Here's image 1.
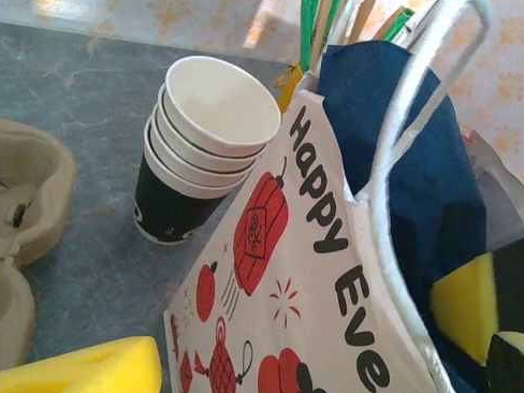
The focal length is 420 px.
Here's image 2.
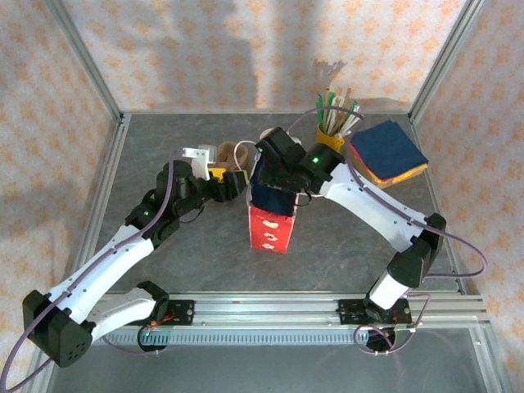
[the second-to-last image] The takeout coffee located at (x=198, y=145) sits two hundred eighty-three millimetres from the camera.
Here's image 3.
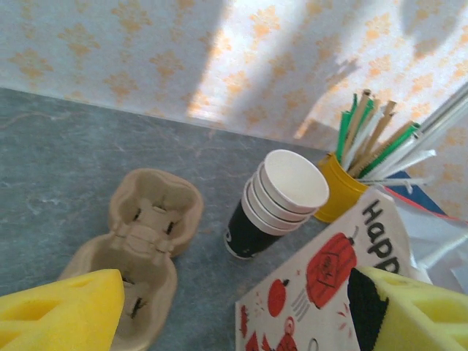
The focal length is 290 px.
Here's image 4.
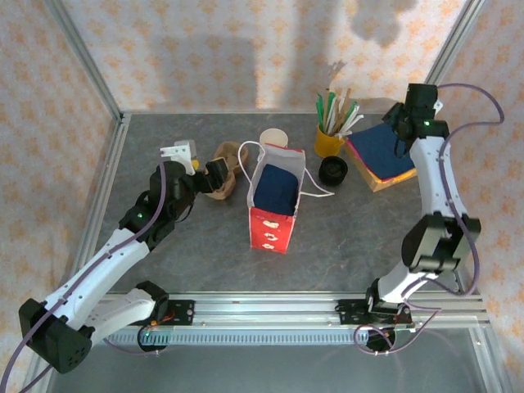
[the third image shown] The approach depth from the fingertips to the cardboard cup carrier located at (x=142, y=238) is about one hundred eighty-three millimetres.
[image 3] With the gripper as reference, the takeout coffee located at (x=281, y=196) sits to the right.
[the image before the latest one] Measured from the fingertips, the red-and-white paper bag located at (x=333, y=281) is one hundred forty-eight millimetres away.
